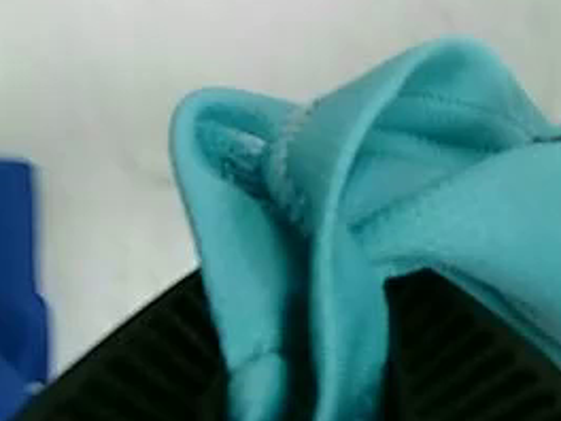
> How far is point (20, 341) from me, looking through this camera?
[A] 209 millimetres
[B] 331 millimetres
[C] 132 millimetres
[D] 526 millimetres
B
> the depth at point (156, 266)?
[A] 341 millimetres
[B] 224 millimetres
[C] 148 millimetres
A
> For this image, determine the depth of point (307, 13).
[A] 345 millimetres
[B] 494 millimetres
A
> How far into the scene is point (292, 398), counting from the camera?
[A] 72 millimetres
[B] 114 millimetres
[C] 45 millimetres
B
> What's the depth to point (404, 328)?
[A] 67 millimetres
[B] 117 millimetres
B
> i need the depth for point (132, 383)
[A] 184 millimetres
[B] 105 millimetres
B
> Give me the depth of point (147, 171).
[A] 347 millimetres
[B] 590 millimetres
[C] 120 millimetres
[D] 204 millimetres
A
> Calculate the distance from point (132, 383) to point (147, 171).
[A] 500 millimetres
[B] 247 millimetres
B
